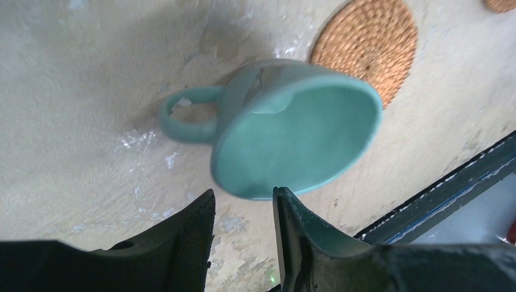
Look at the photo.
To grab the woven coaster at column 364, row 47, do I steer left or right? right
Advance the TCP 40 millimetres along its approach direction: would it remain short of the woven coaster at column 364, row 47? yep
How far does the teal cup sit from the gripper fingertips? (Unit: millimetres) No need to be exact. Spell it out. forty-eight millimetres
